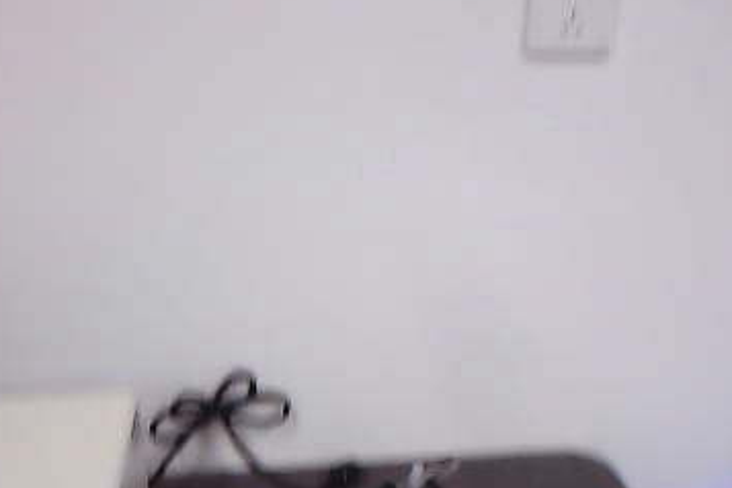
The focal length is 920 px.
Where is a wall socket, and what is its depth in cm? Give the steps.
Location: (571, 19)
Opposite edges: (528, 5), (618, 12)
Span in pixels = √((618 − 528)² + (12 − 5)²) = 90 px
True span ≈ 8.8 cm
Distance = focal length × true span ÷ span in pixels = 920 × 8.8 ÷ 90 = 90.0 cm
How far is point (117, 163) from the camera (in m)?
0.856
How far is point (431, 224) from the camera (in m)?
0.950
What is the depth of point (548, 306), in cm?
102.3
